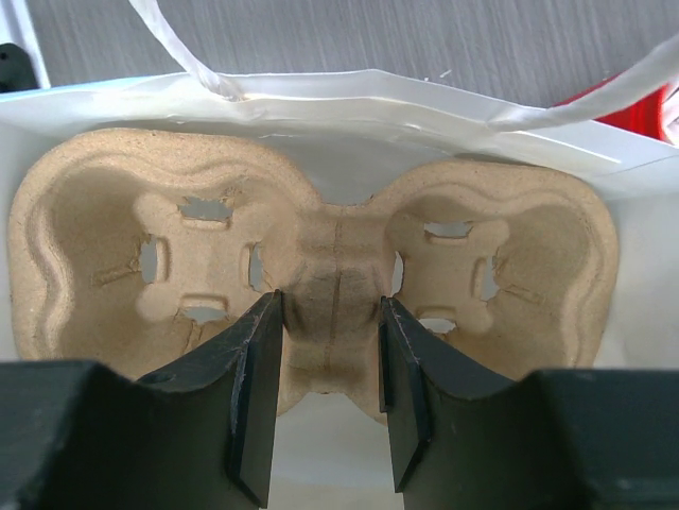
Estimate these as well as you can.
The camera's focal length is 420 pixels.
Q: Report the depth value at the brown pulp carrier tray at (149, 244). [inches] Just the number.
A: 6.8
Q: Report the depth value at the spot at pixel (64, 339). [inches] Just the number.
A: 5.7
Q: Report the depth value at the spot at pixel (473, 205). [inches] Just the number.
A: 5.7
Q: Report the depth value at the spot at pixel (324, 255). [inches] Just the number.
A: 5.5
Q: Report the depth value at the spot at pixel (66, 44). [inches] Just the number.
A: 13.8
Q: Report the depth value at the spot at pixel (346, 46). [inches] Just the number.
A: 14.1
